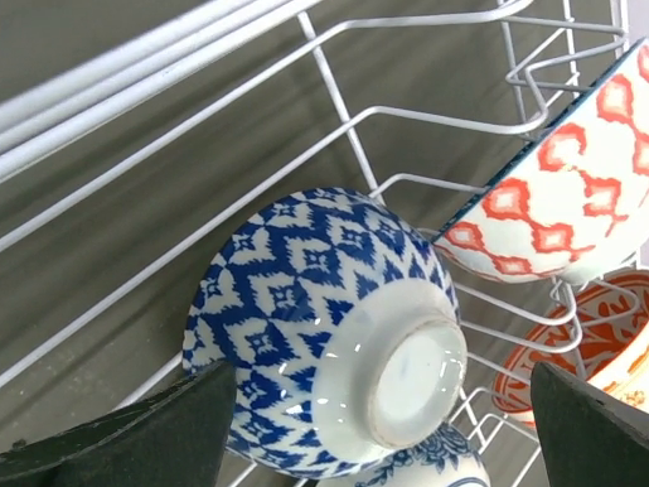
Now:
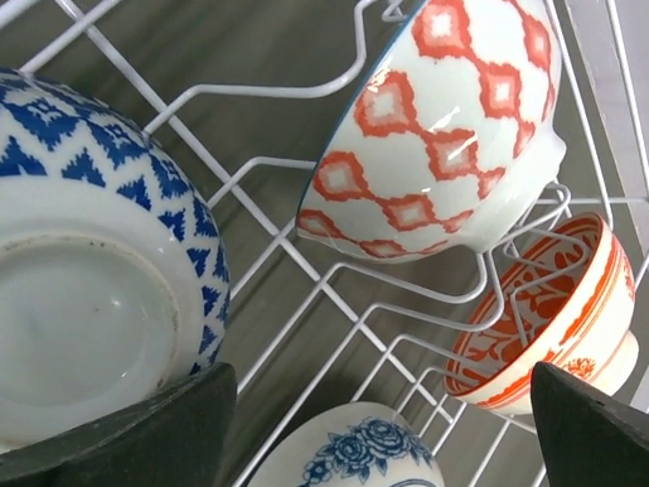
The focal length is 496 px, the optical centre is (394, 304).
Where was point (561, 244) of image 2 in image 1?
[610, 294]
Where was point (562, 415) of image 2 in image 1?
on the gripper
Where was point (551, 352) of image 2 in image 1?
[614, 382]
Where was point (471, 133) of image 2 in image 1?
[621, 185]
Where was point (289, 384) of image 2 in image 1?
hidden
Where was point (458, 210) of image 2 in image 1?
[590, 243]
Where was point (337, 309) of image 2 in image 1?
hidden
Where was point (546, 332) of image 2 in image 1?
[611, 364]
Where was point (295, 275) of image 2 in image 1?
hidden
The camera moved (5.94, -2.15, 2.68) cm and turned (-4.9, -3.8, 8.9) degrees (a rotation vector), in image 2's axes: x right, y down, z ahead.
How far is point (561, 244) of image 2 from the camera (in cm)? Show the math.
In image 1: (610, 294)
Lens distortion: small
Without the rotation = (610, 294) rotated by (4.9, 3.8, -8.9) degrees = (645, 213)
Disparity in x = 645 - 561 = 84 px
Pixels from centre = 645 - 394 = 251 px
Depth = (focal length * move right - pixels from centre * move ahead) / disparity = (496 * 5.94 - 251 * 2.68) / 84 = (2946.24 - 672.68) / 84 = 2273.56 / 84 = 27.1 cm
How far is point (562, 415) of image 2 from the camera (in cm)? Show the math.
In image 1: it moves with the camera, so can't triangulate
Depth by eye: about 12.3 cm
